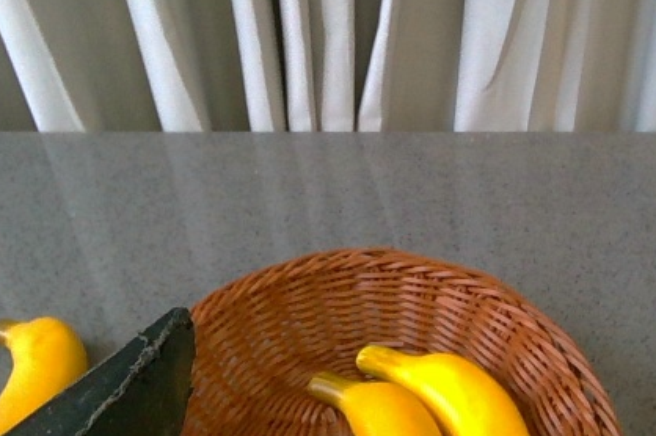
Query: What's the straight-line gap from fingertip to the basket @ (262,323) (inches)?
Result: 11.2 in
